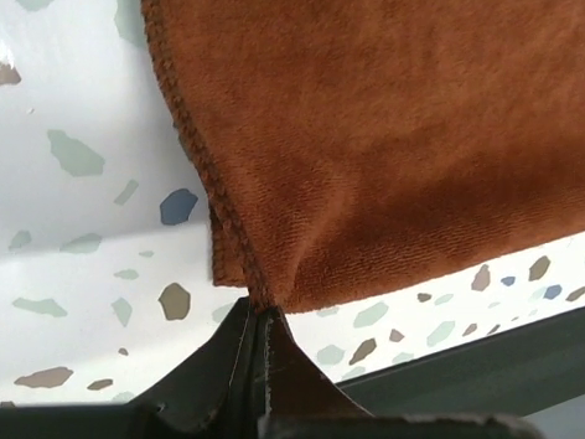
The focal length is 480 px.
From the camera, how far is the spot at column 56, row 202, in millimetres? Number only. 153
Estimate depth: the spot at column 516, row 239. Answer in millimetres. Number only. 211
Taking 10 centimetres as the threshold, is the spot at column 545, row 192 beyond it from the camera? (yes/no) Yes
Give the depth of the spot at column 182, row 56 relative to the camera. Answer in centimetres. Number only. 13.6
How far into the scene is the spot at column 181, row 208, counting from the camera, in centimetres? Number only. 17.0
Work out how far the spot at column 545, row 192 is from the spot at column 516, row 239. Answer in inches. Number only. 1.0
